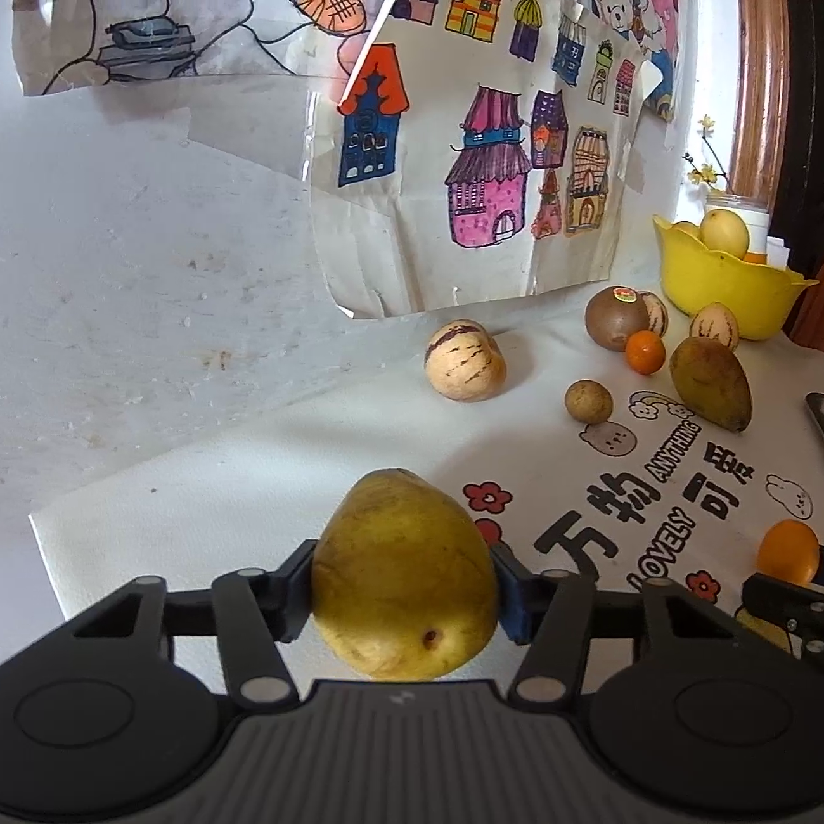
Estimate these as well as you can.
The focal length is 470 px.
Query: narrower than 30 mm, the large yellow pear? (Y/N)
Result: N
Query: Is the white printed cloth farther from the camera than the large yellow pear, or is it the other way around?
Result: The white printed cloth is the farther one.
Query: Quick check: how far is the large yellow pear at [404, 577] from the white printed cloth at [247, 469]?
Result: Estimated: 126 mm.
